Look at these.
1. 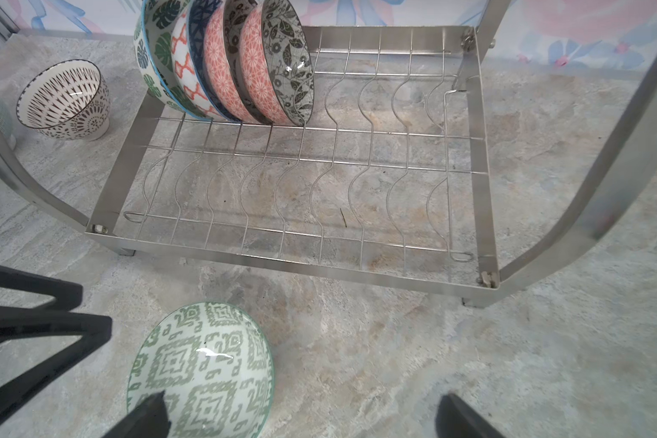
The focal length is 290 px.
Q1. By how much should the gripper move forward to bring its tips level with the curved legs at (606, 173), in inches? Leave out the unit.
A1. 2.8

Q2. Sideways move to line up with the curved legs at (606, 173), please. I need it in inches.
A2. right 5.7

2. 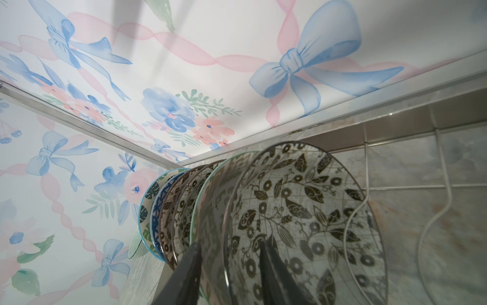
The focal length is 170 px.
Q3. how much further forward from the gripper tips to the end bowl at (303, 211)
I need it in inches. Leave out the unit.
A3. 1.8

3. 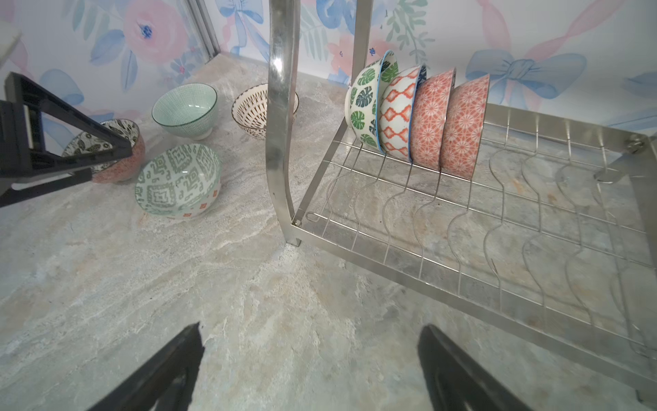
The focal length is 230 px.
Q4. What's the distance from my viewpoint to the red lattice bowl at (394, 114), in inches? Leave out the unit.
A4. 10.8

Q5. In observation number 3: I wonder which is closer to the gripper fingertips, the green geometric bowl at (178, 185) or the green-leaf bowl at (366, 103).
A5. green-leaf bowl

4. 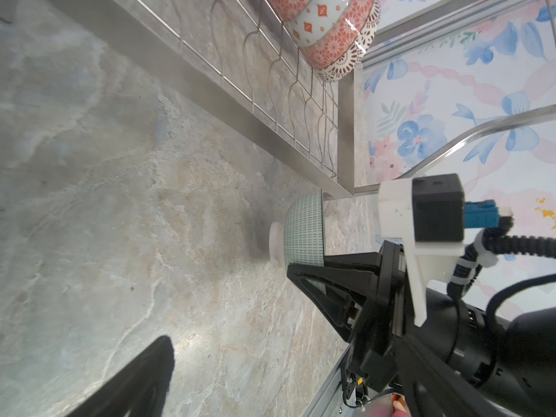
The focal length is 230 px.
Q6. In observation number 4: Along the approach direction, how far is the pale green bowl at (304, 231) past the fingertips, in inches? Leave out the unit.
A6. 4.9

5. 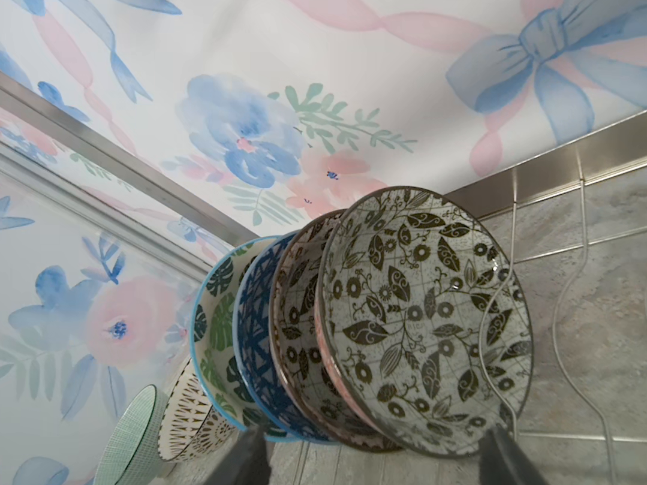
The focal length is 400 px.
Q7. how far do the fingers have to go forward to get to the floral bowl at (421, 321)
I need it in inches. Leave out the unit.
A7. 4.7

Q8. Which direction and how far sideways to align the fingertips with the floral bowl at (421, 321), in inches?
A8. right 1.2

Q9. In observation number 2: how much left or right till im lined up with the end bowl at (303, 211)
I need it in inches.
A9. right 2.5

